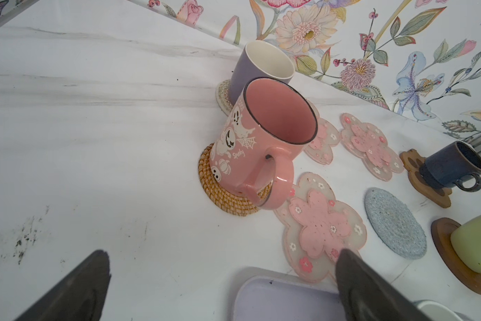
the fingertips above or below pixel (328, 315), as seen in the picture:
Above.
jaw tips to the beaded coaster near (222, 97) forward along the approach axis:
0.33 meters.
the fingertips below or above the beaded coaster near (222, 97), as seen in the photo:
Below.
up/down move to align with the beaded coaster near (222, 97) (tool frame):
Down by 0.05 meters.
